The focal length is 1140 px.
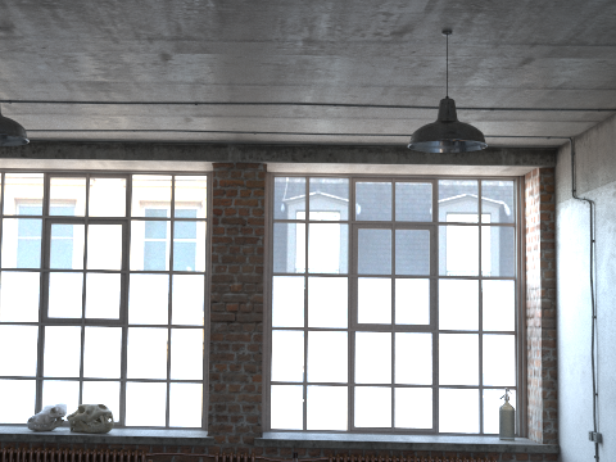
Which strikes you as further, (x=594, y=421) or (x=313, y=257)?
(x=313, y=257)

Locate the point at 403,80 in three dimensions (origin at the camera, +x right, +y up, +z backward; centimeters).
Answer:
(74, 117, -886)

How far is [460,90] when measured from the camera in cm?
923

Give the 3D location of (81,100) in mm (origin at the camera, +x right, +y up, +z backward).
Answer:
(-1965, 1130, -9740)

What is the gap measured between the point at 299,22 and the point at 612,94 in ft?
10.9

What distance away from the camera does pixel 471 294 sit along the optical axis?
1285 cm

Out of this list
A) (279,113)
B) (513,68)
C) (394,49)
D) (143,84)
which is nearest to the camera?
(394,49)

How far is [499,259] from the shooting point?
12.9m

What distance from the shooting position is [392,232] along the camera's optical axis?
1286 cm

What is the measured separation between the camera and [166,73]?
867 centimetres

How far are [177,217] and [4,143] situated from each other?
535 cm

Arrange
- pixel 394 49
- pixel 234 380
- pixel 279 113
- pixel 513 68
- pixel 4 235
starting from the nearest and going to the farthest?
pixel 394 49 < pixel 513 68 < pixel 279 113 < pixel 234 380 < pixel 4 235

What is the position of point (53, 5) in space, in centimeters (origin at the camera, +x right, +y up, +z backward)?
(-155, 137, -681)

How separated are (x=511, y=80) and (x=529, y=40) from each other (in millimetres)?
1233

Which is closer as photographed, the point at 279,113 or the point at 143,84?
the point at 143,84

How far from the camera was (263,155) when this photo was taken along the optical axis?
473 inches

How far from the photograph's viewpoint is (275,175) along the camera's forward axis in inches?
505

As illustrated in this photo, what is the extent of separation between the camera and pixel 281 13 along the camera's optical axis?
6.98 metres

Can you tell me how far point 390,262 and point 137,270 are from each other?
2835 mm

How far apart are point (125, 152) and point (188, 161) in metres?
0.68

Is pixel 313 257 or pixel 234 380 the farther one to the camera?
pixel 313 257

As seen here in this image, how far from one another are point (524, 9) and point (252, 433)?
6310 millimetres

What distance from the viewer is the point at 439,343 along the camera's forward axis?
42.0 feet
